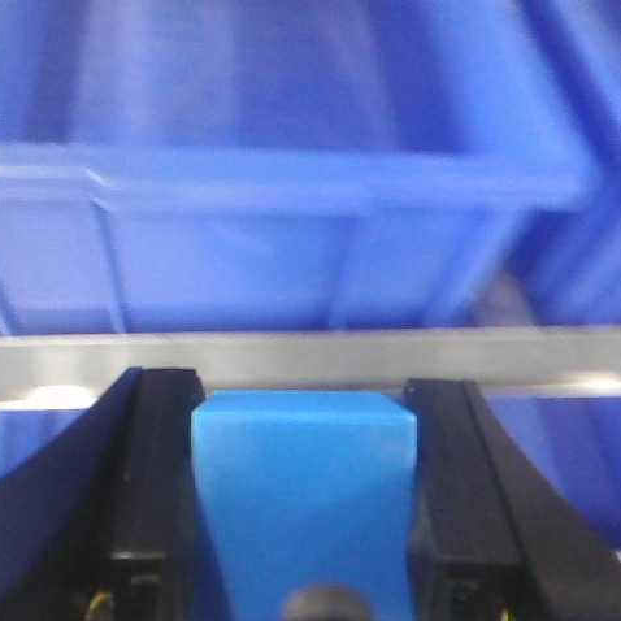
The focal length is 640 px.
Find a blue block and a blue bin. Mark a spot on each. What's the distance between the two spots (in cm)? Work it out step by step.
Blue block: pixel (304, 473), depth ≈ 9.7 cm
Blue bin: pixel (129, 165), depth ≈ 29.2 cm
Difference in the image plane ≈ 11.0 cm
Depth difference = 29.2 − 9.7 = 19.5 cm
Distance = √(difference in the image plane² + depth difference²) = √(11.0² + 19.5²) = 22.4 cm
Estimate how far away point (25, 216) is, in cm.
32.1
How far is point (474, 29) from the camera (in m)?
0.45
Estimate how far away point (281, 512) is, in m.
0.10
